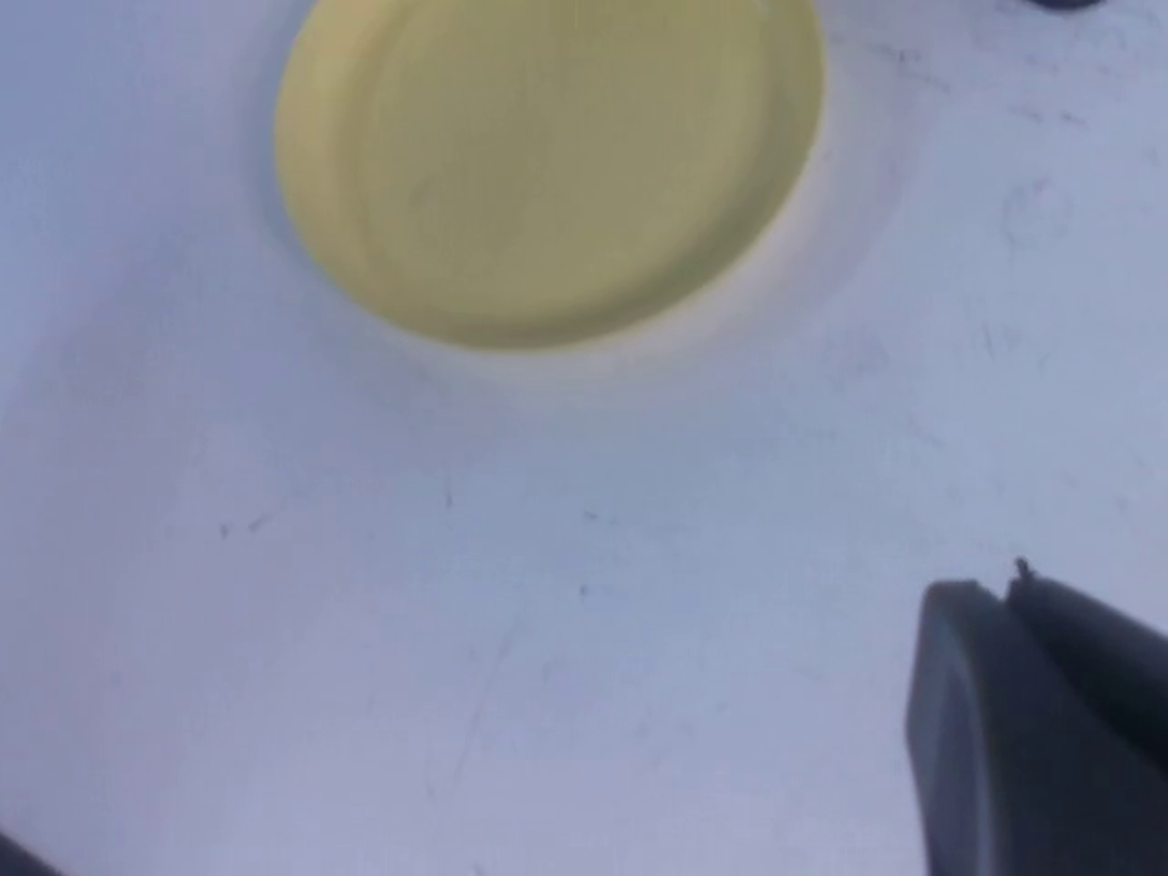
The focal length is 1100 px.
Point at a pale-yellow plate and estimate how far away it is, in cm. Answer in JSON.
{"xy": [513, 172], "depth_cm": 39.3}
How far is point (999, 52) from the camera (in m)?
0.366
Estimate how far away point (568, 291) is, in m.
0.375
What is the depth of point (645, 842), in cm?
33.0
